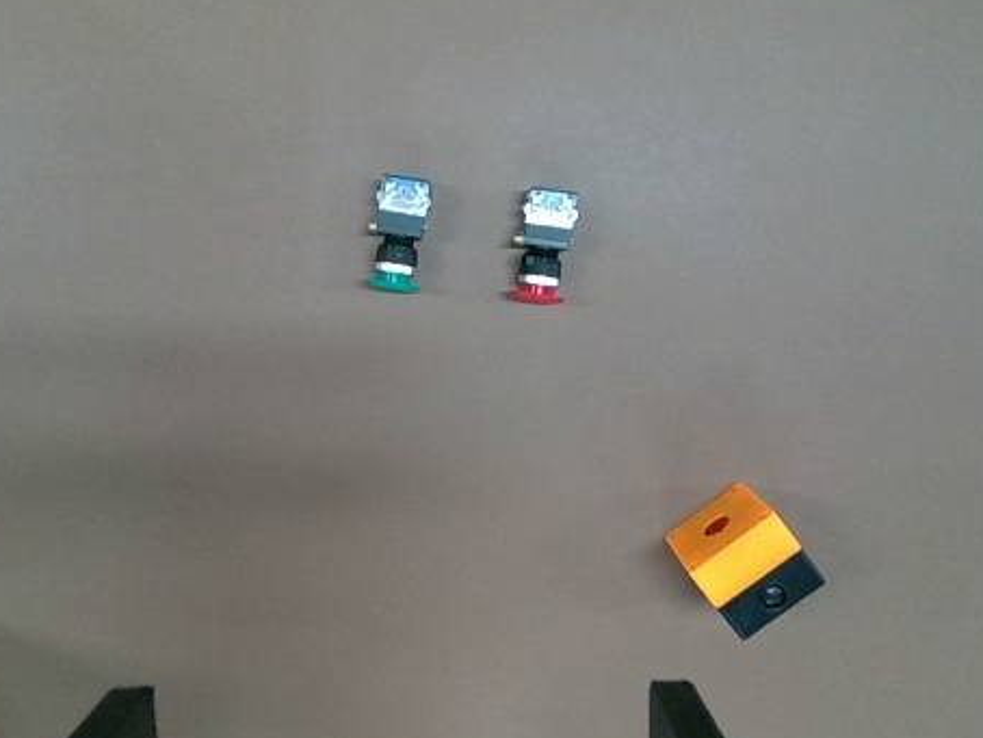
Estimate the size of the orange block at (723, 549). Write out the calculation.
Real size ≈ 7.0 cm
Edges: (689, 575), (773, 513)
Size in the image = √((773 − 689)² + (575 − 513)²) = 104 px
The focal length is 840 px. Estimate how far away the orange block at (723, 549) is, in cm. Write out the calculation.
Depth = focal length × real size ÷ size in the image = 840 × 7.0 ÷ 104 = 56.5 cm
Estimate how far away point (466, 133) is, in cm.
58.9
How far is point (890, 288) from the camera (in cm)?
60.7
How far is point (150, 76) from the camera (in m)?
0.582
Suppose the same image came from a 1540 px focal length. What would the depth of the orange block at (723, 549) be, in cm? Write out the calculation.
Depth = focal length × real size ÷ size in the image = 1540 × 7.0 ÷ 104 = 103.7 cm
